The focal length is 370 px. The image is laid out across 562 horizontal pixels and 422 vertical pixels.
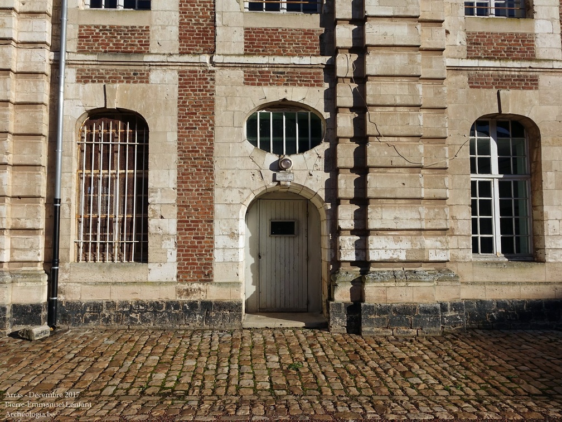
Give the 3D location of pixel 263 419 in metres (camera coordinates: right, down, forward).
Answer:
(-0.17, 2.06, 3.61)

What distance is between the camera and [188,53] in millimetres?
6578

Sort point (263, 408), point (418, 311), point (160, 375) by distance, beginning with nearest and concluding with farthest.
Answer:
1. point (263, 408)
2. point (160, 375)
3. point (418, 311)

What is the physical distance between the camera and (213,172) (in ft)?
21.3

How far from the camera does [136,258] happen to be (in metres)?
6.57

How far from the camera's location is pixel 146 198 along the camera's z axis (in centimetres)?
665

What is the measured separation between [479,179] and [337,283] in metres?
3.47

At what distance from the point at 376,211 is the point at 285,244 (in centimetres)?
199

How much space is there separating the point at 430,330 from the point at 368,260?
1.52 m

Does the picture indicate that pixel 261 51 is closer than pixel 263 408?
No

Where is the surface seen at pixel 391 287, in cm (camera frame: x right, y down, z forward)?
(186, 129, 614)

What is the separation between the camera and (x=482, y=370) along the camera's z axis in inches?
187

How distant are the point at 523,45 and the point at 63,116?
28.2ft

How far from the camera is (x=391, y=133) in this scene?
20.8 ft

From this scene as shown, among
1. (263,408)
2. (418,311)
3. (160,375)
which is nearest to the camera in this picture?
(263,408)

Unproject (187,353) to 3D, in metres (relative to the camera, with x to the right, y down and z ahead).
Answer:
(-1.33, 2.02, 5.19)

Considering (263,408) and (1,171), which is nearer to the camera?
(263,408)

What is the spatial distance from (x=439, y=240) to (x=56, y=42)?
301 inches

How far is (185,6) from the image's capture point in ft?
21.8

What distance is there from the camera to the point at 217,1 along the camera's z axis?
666 centimetres

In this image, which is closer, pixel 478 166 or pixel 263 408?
pixel 263 408

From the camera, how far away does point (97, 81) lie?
6531 mm

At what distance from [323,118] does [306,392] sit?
14.8 ft
